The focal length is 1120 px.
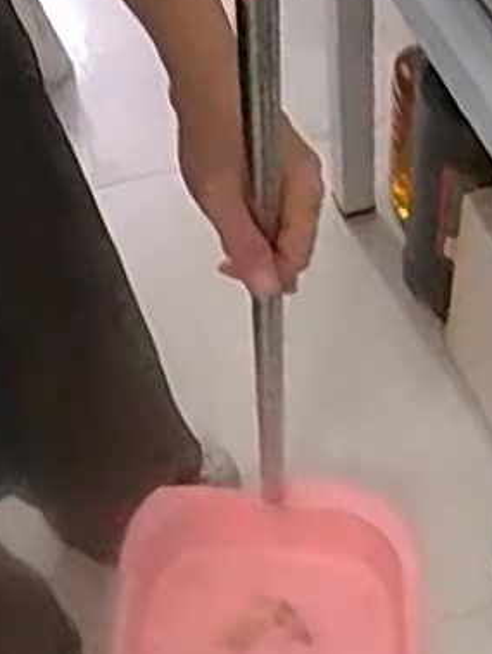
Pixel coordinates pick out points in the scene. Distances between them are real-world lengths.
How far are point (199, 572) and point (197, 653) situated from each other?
6.9 cm

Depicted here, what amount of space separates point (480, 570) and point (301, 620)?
376mm

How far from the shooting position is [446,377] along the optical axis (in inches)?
56.58

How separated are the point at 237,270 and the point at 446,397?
2.877 feet

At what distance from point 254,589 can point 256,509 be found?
0.227ft

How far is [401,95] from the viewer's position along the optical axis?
1446 millimetres

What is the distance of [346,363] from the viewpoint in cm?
150.5

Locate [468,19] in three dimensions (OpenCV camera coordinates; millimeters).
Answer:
(199, -274, 981)

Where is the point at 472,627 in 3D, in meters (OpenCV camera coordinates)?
(0.250, 0.330, 1.275)

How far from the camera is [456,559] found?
1.316 m

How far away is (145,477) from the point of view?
104.9 centimetres

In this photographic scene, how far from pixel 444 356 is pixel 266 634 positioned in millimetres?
560

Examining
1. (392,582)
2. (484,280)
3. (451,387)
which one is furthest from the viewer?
(451,387)

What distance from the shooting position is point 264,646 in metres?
0.984

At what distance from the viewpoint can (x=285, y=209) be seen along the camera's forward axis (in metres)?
0.575

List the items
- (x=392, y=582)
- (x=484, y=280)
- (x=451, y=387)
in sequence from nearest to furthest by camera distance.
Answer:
(x=392, y=582)
(x=484, y=280)
(x=451, y=387)

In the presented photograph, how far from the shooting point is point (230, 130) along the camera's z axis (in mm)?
550

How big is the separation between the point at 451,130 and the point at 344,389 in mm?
399

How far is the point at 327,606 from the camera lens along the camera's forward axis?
3.244 feet

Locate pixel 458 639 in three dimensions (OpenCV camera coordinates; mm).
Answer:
(236, 345, 1283)

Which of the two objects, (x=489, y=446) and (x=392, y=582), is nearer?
(x=392, y=582)

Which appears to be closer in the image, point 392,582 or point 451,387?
point 392,582

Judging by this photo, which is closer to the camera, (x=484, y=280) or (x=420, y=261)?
(x=484, y=280)
